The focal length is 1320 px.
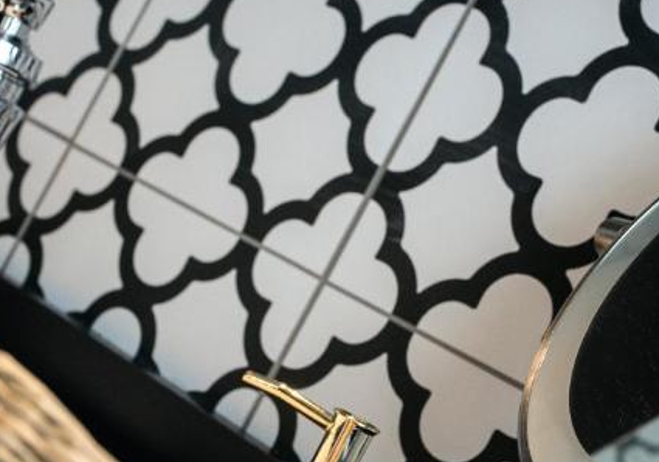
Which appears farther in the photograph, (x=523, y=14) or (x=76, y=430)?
(x=523, y=14)

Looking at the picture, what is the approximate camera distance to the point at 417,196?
31.9 inches

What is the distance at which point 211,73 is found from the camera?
0.94m

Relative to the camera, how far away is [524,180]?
2.53ft

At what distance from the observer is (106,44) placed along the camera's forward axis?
1.01 m

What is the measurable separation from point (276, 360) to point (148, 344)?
4.3 inches

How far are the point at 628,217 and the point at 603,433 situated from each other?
16 cm

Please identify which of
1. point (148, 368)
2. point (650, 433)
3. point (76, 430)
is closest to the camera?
point (76, 430)

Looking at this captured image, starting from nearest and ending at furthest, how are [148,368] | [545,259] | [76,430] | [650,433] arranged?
[76,430], [650,433], [545,259], [148,368]

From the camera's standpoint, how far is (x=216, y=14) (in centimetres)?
96

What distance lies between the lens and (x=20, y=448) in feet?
1.07

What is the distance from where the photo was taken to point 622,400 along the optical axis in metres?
0.56

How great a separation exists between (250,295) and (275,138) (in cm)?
11

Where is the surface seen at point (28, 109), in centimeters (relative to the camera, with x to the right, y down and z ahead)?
(-23, -9, 104)

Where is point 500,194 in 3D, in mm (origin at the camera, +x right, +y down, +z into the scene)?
(101, -22, 780)

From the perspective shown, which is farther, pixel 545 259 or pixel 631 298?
pixel 545 259

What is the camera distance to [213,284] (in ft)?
2.89

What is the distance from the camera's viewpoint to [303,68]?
90 centimetres

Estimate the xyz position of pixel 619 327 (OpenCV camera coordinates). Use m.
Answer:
(0.13, 0.04, 0.59)

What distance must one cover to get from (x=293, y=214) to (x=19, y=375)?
53cm

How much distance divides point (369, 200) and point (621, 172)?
17cm

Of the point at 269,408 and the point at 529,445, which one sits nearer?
the point at 529,445

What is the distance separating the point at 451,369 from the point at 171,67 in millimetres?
343
